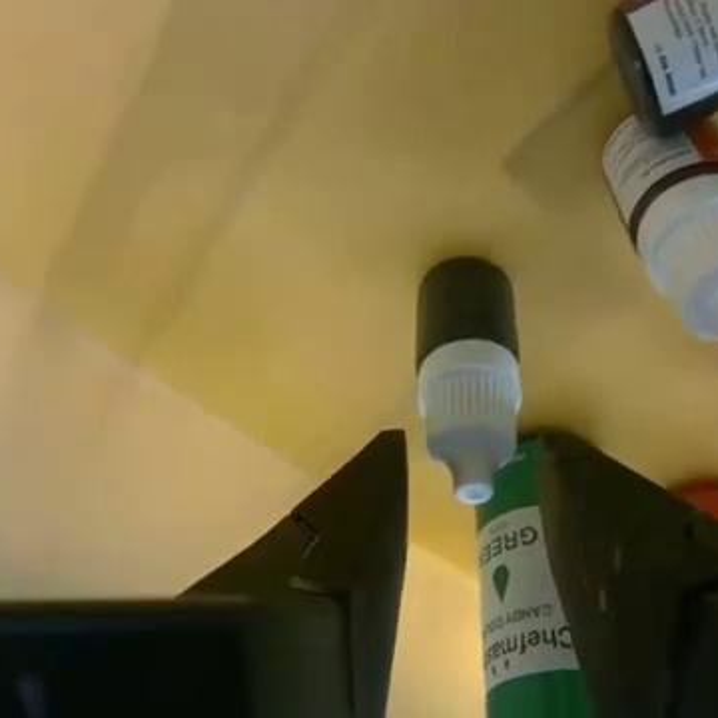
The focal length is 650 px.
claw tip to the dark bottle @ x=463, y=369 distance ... 1.8 centimetres
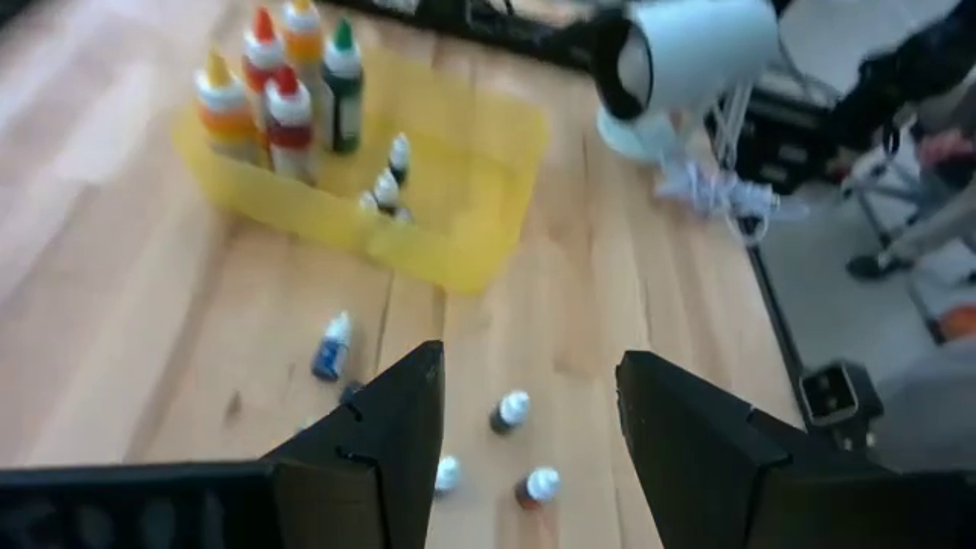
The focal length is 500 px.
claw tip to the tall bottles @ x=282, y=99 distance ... 30.1 centimetres
